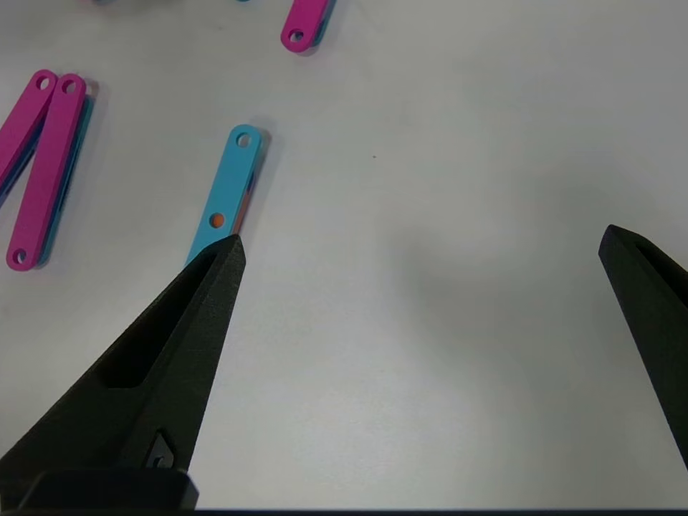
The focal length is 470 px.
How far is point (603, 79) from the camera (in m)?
0.263
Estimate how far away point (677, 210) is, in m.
0.247
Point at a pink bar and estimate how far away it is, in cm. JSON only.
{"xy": [54, 147], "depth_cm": 29.0}
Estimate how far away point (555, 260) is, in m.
0.251
